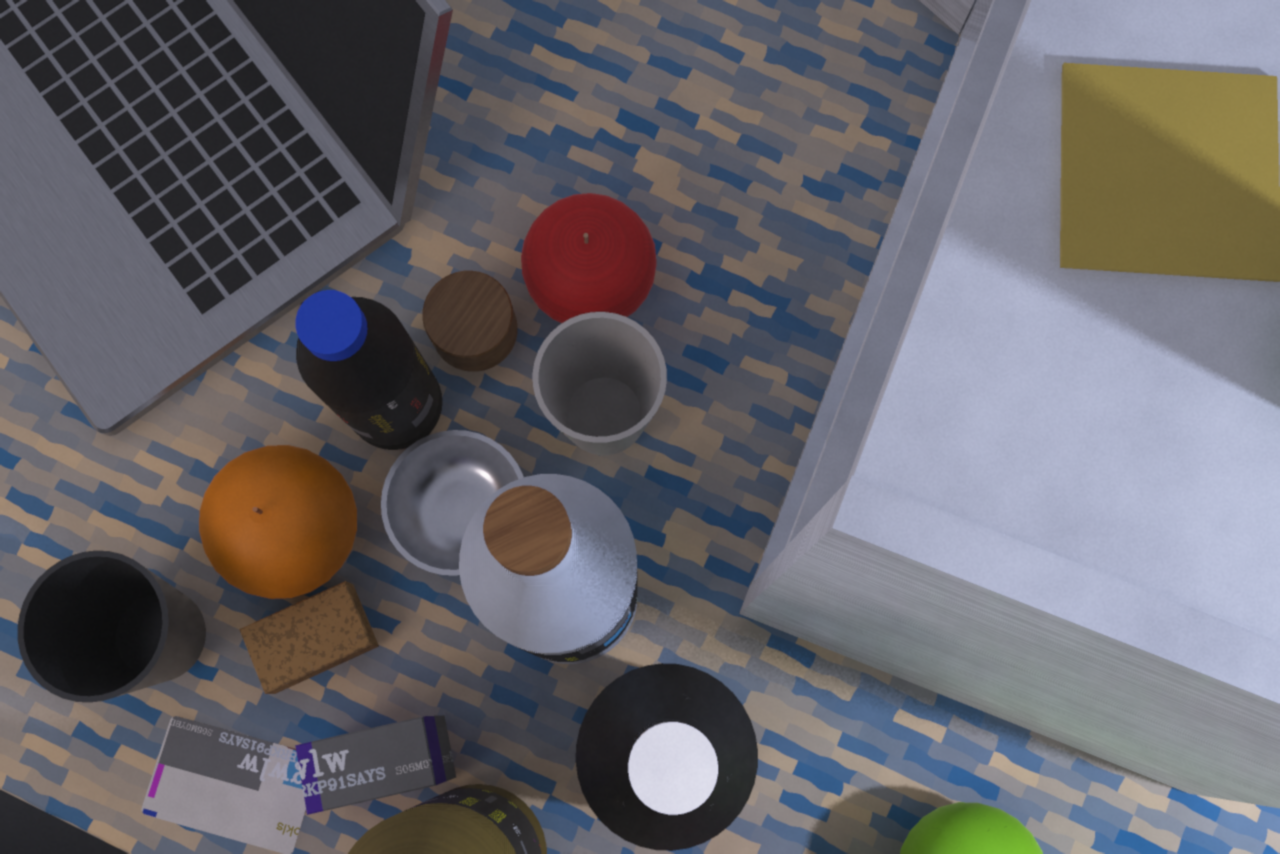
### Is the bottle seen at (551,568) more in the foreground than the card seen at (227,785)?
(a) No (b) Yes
(b) Yes

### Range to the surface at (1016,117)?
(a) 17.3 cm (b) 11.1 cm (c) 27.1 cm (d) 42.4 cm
(d) 42.4 cm

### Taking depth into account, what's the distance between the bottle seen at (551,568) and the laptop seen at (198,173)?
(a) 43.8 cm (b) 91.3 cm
(a) 43.8 cm

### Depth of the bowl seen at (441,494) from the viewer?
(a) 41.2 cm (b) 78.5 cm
(b) 78.5 cm

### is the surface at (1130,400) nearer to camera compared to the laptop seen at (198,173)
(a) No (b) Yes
(b) Yes

